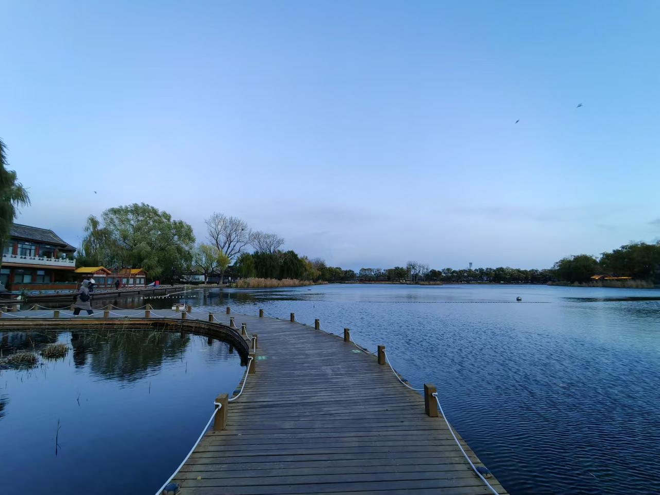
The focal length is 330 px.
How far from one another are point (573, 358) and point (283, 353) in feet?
36.5

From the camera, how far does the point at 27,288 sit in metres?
29.4

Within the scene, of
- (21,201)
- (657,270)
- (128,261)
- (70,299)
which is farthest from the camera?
(657,270)

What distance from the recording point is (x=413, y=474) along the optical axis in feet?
12.6

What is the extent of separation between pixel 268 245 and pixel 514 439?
7198 cm

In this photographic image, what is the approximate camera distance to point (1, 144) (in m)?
18.3

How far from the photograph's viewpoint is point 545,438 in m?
6.36

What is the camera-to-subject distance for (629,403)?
8.17 meters

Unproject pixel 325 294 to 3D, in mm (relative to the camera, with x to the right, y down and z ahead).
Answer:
(-658, 7570, 51991)

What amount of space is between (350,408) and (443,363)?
6776 millimetres

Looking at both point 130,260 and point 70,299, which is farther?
point 130,260

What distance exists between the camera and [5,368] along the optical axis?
10.4 metres

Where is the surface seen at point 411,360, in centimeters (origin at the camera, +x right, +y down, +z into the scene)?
(295, 411, 1195)

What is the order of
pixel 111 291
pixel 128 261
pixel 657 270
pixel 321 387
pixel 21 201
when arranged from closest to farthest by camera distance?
pixel 321 387 → pixel 21 201 → pixel 111 291 → pixel 128 261 → pixel 657 270

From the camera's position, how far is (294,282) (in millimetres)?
76172

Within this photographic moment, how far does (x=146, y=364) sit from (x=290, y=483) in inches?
388

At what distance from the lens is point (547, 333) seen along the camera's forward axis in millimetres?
18130

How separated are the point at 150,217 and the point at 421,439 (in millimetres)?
56907

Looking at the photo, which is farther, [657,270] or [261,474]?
[657,270]

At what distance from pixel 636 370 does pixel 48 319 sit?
25.1 m

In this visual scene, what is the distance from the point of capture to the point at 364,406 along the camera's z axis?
601 centimetres

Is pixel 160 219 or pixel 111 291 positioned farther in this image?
pixel 160 219

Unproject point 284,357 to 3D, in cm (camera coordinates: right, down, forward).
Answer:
(-134, 328, 971)
